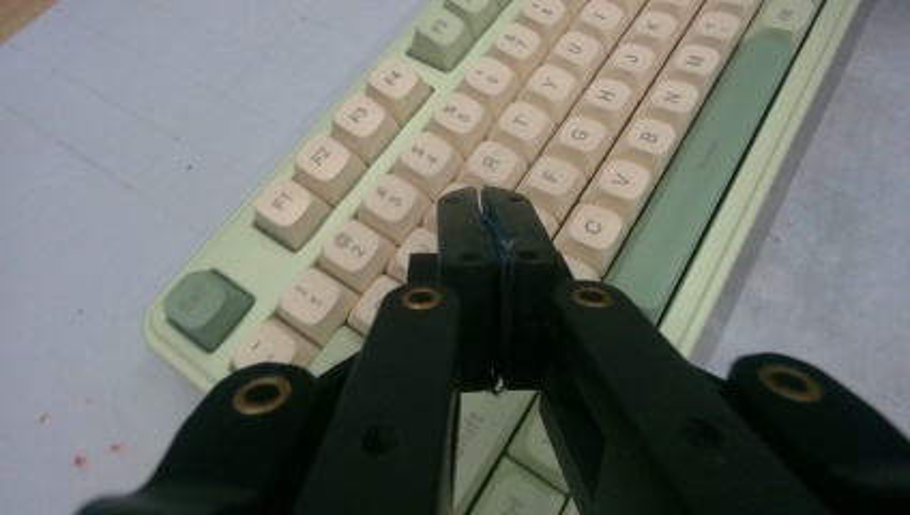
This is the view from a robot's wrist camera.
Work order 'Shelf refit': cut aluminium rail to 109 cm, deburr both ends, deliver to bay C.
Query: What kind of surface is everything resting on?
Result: It is a pale, bluish-grey flat surface with a few small red marks.
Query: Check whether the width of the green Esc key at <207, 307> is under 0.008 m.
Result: Nope
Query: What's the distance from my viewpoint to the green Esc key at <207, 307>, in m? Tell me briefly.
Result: 0.130 m from the camera.
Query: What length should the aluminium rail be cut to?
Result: 109 cm
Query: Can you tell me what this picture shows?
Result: A black two-fingered gripper reaches over a light green keyboard with cream and green keys.
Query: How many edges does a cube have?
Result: A cube has 12 edges.
